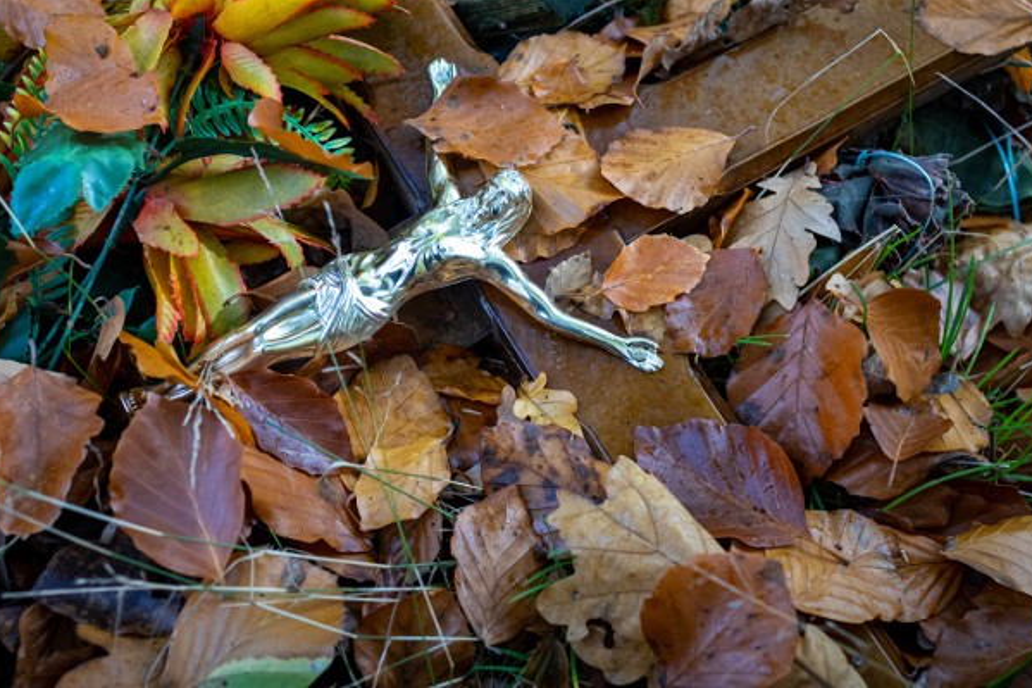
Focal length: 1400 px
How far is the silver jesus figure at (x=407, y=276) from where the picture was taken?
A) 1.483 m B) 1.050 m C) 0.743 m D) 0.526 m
D
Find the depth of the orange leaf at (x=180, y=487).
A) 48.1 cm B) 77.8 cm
A
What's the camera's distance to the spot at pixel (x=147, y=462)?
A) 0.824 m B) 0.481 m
B
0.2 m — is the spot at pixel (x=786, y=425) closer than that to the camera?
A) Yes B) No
B
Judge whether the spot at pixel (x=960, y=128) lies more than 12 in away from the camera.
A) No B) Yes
B
